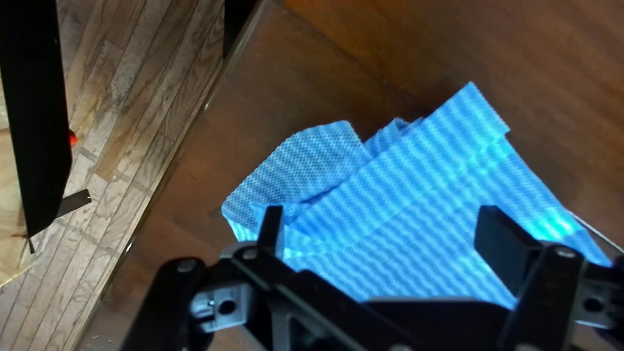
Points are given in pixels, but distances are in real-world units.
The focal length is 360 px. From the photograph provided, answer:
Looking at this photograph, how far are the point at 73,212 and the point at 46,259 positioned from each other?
258 mm

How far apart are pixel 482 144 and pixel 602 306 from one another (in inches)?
3.04

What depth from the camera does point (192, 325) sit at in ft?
0.306

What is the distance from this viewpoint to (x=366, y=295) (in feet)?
0.702

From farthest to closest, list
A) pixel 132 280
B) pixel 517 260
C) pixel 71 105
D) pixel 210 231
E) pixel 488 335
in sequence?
pixel 71 105, pixel 132 280, pixel 210 231, pixel 517 260, pixel 488 335

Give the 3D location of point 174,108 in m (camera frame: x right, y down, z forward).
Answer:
(-0.407, -0.202, 1.038)

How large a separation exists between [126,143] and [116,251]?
422 millimetres

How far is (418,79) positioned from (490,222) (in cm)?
7.7

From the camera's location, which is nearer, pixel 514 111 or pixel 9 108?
pixel 514 111

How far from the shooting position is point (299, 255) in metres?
0.193

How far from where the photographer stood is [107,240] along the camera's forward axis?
1.250 meters

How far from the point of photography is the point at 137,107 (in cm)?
104.6

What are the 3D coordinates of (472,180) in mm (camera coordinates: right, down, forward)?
(80, 1, 181)

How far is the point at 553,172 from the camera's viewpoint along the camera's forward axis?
189 mm

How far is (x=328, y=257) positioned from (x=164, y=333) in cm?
12.9

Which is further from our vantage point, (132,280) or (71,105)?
(71,105)

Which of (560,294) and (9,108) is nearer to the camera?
(560,294)

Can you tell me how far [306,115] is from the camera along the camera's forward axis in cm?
19.1

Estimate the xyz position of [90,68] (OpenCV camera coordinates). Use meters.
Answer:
(-0.633, -0.310, 1.013)

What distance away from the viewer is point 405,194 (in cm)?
17.9

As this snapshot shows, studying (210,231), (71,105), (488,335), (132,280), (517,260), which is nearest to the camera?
(488,335)

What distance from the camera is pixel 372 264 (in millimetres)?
205
